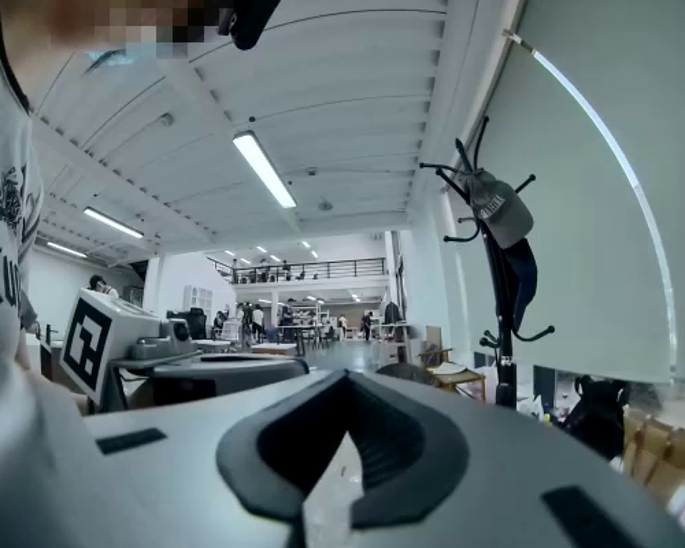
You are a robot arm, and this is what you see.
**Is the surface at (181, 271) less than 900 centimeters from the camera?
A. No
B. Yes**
B. Yes

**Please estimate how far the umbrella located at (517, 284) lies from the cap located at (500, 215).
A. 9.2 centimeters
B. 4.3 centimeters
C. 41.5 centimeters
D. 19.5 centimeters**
D. 19.5 centimeters

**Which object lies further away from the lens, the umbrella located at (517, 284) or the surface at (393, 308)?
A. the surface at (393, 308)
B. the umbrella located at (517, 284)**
A. the surface at (393, 308)

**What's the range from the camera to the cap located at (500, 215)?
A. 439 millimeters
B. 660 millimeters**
A. 439 millimeters

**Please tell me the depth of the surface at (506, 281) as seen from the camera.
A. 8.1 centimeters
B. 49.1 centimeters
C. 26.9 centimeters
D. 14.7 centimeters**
B. 49.1 centimeters

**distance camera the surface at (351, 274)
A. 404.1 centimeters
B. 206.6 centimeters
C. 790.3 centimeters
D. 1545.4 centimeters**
A. 404.1 centimeters

